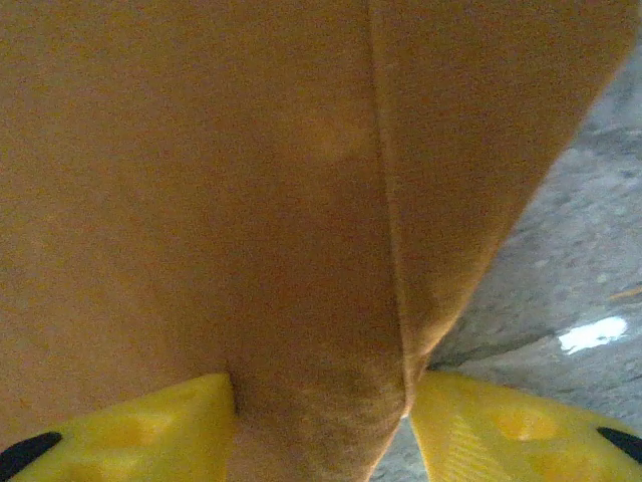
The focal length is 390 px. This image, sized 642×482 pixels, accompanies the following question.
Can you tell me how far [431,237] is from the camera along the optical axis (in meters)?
0.075

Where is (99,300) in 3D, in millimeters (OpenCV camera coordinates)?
(-58, 15, 101)

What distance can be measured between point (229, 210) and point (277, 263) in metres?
0.015

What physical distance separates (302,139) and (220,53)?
0.022 metres

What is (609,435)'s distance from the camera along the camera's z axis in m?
0.061

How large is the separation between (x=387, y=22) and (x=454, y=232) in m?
0.039

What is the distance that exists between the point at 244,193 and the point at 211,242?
0.015m

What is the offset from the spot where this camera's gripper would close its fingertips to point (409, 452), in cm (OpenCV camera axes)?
(2.1, 1.8, 0.4)

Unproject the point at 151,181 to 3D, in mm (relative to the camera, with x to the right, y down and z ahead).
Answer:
(-37, -13, 86)

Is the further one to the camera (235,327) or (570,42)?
(235,327)

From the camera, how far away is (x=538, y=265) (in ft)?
0.244

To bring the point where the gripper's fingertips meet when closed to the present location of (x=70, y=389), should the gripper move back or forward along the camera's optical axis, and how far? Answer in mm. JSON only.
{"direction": "forward", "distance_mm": 23}

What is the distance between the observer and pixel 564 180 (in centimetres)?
6.8

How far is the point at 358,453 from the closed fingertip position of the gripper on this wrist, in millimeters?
19

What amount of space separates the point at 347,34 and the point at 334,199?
0.096 feet

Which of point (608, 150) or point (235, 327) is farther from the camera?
point (235, 327)

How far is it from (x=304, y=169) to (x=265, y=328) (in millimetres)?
39

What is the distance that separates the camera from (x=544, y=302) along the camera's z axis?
0.252ft

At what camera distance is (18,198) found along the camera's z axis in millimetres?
96

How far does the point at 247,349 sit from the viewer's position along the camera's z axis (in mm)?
94

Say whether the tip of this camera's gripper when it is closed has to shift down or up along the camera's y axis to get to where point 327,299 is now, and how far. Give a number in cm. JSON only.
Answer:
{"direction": "up", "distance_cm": 2.3}

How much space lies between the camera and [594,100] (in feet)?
0.206

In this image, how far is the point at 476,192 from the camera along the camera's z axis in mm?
71

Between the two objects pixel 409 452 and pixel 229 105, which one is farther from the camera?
pixel 409 452

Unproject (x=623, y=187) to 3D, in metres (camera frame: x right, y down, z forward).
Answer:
(0.052, -0.009, 0.067)
